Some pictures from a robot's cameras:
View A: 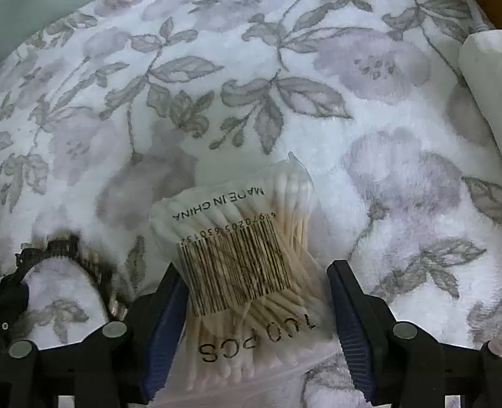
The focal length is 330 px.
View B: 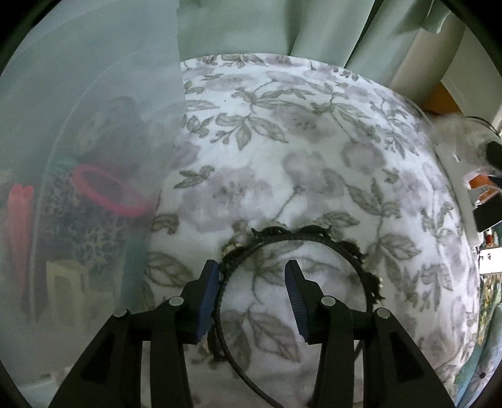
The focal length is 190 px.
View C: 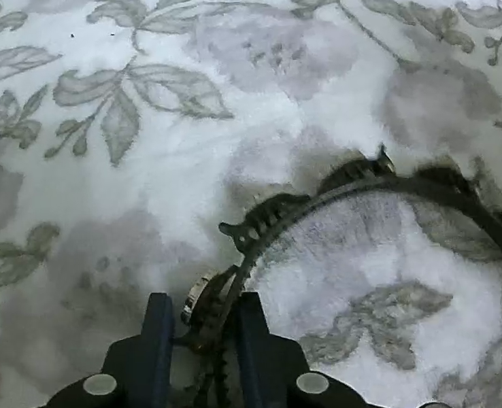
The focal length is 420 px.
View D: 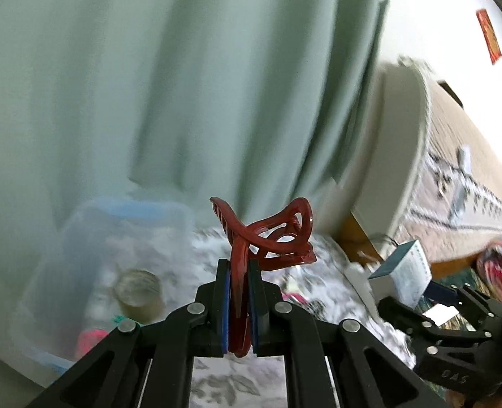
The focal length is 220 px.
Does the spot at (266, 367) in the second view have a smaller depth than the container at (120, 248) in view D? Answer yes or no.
yes
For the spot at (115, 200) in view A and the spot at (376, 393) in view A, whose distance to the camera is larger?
the spot at (115, 200) in view A
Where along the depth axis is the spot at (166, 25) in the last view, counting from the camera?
284 millimeters
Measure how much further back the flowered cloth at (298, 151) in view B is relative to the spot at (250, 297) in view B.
50 millimeters
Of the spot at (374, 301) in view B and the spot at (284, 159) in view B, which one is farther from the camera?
the spot at (284, 159) in view B
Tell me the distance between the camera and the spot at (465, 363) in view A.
67 millimeters
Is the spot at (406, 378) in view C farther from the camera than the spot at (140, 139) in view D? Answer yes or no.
no
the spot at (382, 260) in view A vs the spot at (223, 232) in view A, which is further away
the spot at (382, 260) in view A
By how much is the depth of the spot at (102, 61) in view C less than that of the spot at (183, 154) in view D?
281 millimeters
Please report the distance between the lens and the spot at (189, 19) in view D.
289 millimeters
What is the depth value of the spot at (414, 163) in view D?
394 millimeters
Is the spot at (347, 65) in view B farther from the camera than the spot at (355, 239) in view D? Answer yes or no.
no
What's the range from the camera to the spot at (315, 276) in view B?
133 millimeters
